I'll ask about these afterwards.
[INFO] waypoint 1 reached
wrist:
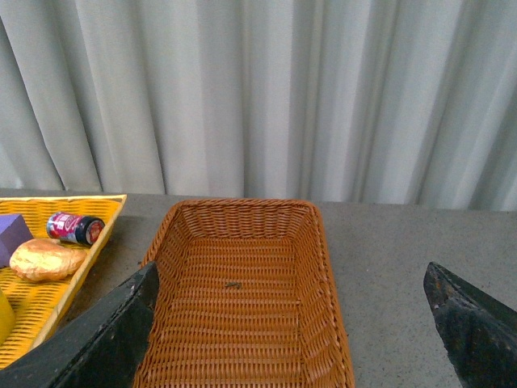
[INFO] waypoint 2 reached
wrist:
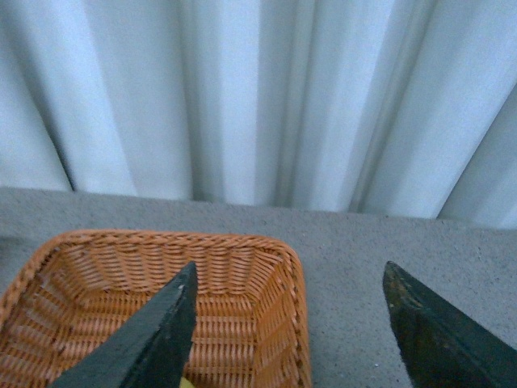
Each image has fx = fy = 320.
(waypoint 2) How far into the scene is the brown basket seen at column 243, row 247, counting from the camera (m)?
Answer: 0.311m.
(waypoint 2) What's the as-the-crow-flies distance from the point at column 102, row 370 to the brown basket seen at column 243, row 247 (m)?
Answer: 0.253m.
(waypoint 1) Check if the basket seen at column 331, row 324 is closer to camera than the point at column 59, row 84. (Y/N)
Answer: Y.
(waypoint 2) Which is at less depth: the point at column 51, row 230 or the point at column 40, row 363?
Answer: The point at column 40, row 363.
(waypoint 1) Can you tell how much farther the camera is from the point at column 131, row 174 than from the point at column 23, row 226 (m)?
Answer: 0.163m.
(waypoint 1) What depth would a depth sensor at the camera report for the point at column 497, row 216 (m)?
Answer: 0.633m.
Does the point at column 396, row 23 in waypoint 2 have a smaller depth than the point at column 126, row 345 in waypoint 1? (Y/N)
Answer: N.
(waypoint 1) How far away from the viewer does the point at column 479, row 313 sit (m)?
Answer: 0.076m.
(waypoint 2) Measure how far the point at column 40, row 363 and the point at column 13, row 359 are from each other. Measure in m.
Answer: 0.022m.
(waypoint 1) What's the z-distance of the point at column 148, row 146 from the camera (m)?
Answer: 0.640m.
